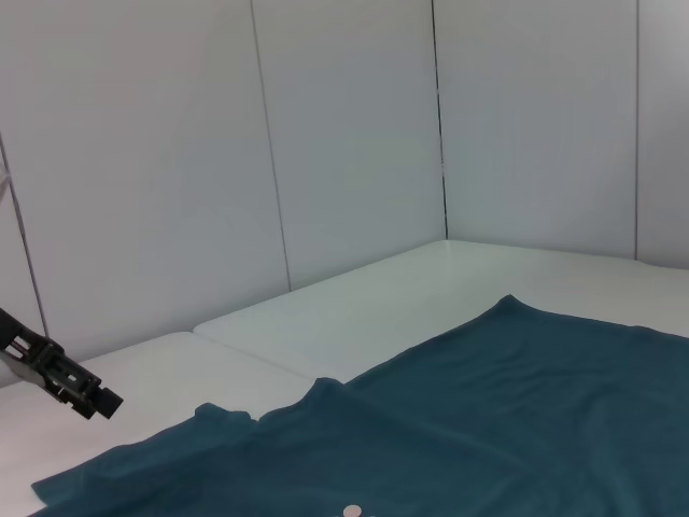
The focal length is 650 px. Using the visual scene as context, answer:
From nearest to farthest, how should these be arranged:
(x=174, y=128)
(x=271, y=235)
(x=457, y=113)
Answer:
(x=174, y=128) → (x=271, y=235) → (x=457, y=113)

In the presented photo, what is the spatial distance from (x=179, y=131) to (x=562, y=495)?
715 millimetres

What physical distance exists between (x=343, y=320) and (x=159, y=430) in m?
0.333

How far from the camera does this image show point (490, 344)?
77.1 centimetres

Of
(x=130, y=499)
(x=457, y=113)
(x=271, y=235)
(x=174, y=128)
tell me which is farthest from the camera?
(x=457, y=113)

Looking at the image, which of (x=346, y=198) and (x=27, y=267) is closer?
(x=27, y=267)

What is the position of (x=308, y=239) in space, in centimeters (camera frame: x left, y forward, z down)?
(7.3, 113.1, -3.8)

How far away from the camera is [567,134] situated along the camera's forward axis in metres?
1.094

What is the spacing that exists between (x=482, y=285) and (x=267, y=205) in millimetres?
369

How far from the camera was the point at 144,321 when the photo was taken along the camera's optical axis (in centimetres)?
95.4

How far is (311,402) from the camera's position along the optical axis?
653 millimetres

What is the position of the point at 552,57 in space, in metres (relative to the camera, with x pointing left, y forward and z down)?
(-0.332, 1.080, -0.335)

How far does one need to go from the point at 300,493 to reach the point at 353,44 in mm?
843

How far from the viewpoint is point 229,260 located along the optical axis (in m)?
1.033

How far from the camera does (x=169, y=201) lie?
0.954 m

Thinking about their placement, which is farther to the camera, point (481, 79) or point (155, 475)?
point (481, 79)

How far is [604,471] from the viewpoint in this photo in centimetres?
50.7

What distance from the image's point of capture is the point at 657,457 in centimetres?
51.9

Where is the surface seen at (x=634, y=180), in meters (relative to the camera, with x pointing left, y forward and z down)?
(-0.442, 1.027, -0.127)

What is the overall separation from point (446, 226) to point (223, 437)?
0.840 meters

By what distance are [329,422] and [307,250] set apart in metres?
0.546

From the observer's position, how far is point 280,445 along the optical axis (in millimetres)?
583

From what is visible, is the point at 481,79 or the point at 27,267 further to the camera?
the point at 481,79
